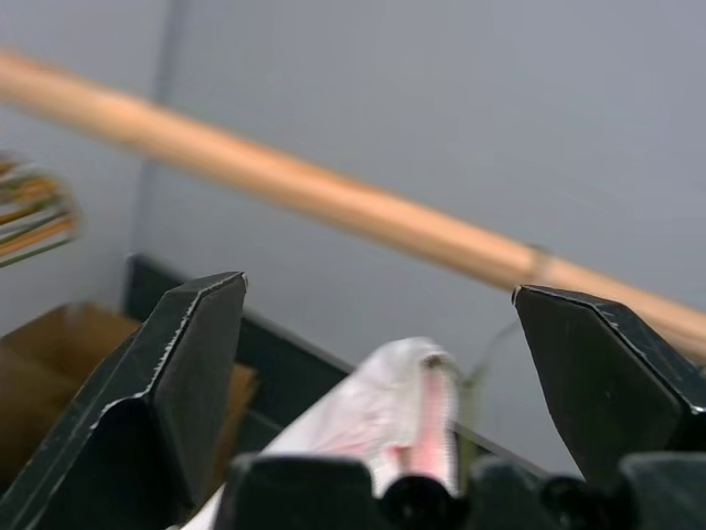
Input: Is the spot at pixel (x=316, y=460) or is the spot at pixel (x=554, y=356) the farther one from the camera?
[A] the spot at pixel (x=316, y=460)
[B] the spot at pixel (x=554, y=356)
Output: B
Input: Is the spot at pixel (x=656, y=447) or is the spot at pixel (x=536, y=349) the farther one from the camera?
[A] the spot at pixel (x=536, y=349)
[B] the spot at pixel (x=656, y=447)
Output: A
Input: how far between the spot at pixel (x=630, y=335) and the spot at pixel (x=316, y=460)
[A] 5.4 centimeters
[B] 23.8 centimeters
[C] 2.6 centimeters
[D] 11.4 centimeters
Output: A
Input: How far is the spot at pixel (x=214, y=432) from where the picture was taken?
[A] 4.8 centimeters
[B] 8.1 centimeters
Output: B
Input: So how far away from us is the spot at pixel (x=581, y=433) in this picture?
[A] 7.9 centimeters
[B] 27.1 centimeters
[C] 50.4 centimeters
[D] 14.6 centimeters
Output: A
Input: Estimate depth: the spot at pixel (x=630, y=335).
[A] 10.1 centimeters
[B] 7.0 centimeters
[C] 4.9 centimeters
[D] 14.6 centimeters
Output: B
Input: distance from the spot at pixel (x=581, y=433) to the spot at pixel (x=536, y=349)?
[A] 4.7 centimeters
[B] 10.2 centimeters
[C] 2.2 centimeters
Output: C
